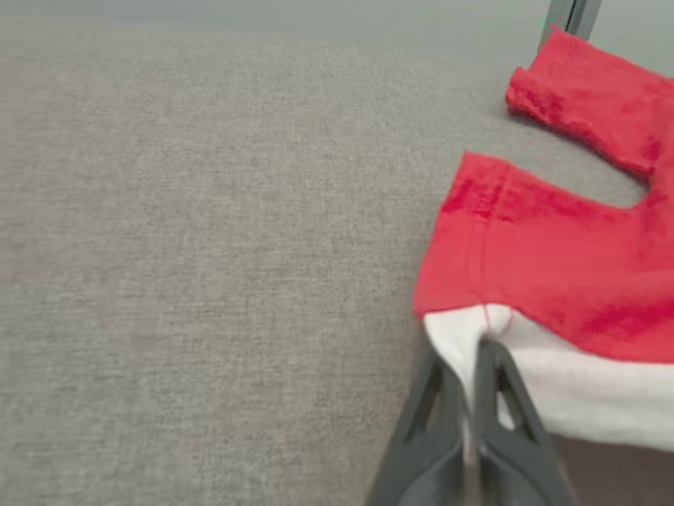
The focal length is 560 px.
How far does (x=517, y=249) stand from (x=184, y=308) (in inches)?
4.29

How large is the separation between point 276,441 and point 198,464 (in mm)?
19

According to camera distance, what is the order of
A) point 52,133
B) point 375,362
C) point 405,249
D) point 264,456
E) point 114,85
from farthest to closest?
1. point 114,85
2. point 52,133
3. point 405,249
4. point 375,362
5. point 264,456

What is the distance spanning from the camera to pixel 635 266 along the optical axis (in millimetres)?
186

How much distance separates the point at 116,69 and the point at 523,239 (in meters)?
0.22

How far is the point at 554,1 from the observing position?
0.65m

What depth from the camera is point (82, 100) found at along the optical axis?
0.28 metres

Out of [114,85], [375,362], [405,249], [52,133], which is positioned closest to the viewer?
[375,362]

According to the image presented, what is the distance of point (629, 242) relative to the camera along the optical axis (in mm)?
202

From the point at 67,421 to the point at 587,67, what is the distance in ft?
1.01

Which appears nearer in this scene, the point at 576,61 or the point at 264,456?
the point at 264,456

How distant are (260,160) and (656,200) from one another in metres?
0.17

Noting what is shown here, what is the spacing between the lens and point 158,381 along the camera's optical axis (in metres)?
0.16

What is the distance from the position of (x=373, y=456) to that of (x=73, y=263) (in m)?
0.11

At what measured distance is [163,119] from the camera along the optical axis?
0.27 metres

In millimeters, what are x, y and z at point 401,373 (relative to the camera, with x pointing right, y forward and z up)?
(18, 161, -35)

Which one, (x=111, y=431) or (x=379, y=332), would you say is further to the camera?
(x=379, y=332)

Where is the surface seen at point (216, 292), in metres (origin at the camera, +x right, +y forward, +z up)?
(-0.036, 0.184, -0.013)

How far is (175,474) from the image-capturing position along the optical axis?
0.461 ft

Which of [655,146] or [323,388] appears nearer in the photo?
[323,388]

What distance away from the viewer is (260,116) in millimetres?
274

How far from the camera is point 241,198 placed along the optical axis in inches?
8.72

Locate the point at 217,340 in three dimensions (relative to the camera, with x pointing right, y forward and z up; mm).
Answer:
(-33, 170, -25)
